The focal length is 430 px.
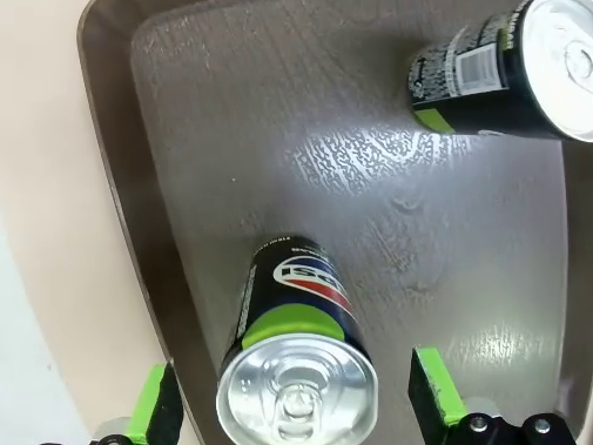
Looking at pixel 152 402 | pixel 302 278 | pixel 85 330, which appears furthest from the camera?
pixel 85 330

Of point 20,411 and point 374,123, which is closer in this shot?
point 374,123

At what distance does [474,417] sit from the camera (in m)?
0.097

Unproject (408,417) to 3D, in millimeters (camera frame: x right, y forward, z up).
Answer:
(79, 269, -135)

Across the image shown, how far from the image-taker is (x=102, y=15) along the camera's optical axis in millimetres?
186

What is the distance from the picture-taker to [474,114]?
15.6 cm

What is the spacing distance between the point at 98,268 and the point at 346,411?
0.563ft

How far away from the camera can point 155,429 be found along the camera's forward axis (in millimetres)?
103

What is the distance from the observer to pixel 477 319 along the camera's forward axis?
257mm

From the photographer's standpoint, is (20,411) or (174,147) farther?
(20,411)

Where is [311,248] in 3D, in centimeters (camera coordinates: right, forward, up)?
(0.8, 21.6, -1.3)

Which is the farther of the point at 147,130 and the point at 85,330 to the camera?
the point at 85,330

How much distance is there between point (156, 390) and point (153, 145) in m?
0.143

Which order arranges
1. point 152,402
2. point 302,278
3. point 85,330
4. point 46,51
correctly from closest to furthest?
point 152,402, point 302,278, point 46,51, point 85,330

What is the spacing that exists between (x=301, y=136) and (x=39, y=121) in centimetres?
15.1

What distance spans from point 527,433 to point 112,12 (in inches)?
9.67

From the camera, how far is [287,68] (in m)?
0.215

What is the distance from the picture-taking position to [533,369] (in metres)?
0.272

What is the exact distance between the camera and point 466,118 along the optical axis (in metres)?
0.165

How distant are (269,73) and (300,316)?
0.452ft

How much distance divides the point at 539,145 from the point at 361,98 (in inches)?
4.74

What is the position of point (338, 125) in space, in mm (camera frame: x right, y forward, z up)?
(23, 224, 52)

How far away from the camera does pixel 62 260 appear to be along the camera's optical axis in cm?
22.7
